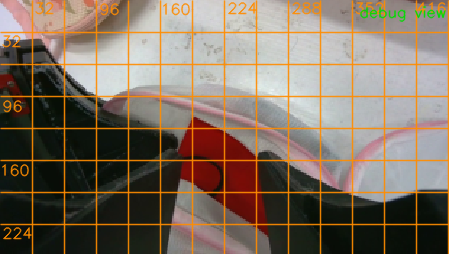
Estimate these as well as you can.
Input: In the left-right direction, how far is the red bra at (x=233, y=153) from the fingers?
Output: 12 millimetres to the right, approximately.
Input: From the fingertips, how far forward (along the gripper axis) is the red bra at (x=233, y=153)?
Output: I'd say 31 millimetres.
